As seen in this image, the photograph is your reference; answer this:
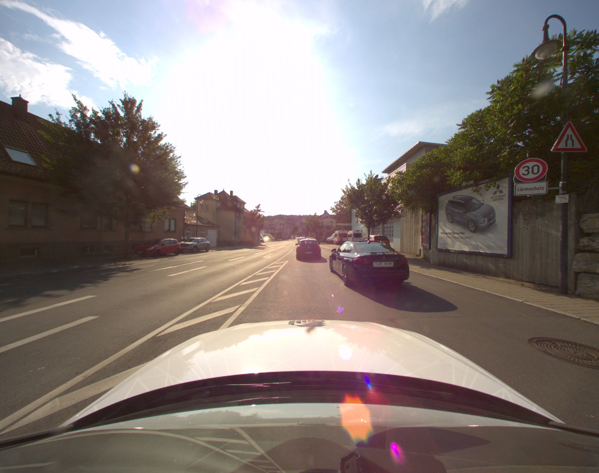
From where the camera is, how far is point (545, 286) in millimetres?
6132

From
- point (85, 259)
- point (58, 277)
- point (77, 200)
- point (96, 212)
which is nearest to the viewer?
point (58, 277)

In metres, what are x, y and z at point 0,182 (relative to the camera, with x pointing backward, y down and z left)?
(-11.88, -2.76, 16.09)

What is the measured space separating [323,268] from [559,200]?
26.4 feet

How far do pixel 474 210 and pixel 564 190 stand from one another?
9.22 feet

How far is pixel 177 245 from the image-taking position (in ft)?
68.1

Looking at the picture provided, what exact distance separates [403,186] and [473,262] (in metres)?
4.43

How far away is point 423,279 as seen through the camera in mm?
7798

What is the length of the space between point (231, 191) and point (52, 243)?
3395cm

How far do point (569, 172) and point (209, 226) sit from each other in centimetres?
3285

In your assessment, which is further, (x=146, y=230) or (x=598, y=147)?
(x=146, y=230)

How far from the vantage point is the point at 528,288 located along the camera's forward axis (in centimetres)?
609

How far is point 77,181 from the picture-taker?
40.4 feet

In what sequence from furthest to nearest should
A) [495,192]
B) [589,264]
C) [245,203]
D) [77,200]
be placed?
1. [245,203]
2. [77,200]
3. [495,192]
4. [589,264]

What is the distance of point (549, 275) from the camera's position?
6263 millimetres

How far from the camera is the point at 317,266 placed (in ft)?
38.4

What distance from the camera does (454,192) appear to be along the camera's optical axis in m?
9.89

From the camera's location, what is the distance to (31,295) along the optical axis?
6.15m

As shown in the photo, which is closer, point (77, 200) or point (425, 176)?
point (425, 176)

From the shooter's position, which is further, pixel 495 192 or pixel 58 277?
pixel 58 277

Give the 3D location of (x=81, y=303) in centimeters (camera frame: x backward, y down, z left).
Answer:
(-537, 160, 531)

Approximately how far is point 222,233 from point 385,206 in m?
31.8

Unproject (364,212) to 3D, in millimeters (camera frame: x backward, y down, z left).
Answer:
(-18281, -1855, -4978)
